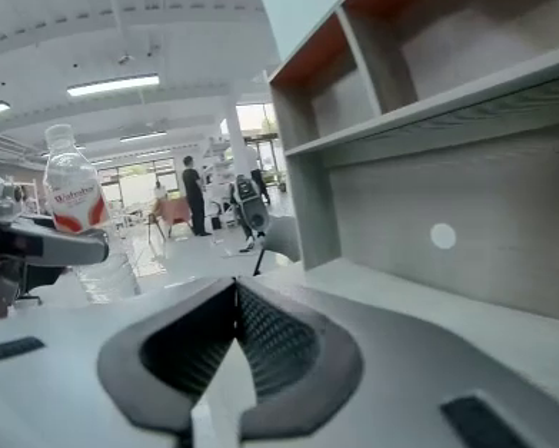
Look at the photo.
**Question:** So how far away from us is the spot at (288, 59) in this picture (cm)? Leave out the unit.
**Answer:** 40.1

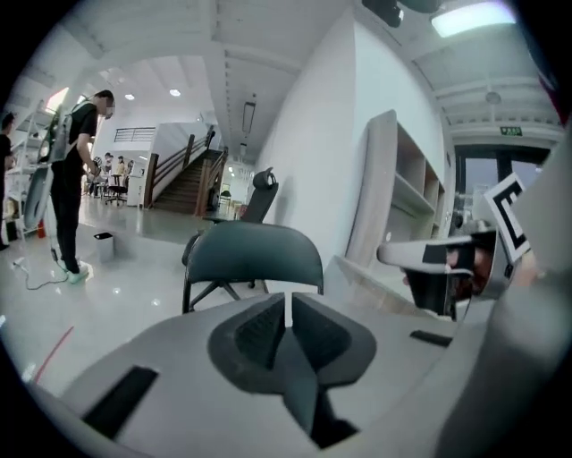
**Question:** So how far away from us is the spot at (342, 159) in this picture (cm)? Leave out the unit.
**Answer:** 49.1

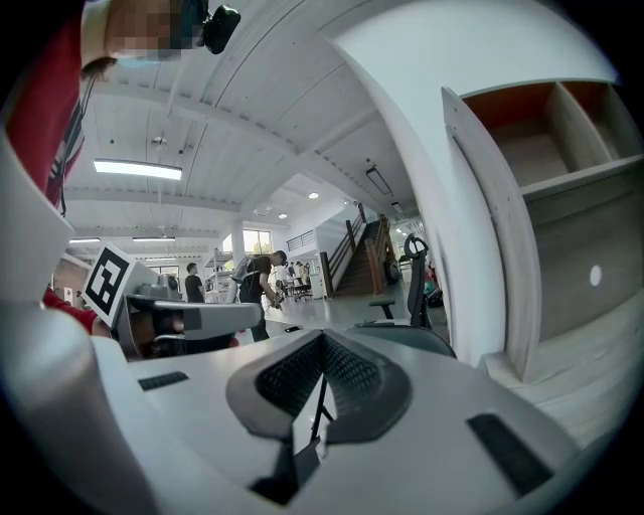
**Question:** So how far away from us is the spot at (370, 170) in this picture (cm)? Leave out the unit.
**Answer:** 227.6

